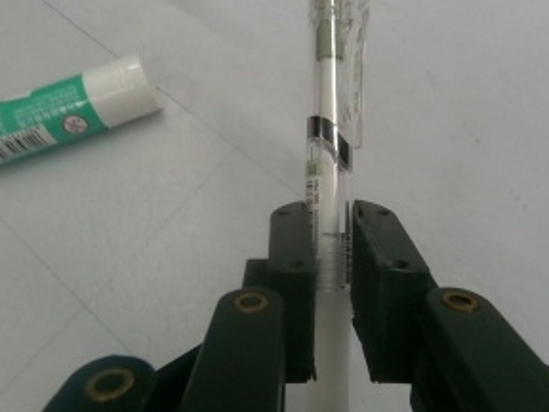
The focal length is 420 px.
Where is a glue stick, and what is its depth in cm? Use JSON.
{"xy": [37, 119], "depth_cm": 17.2}
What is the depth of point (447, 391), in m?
0.061
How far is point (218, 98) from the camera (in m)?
0.199
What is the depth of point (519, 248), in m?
0.171
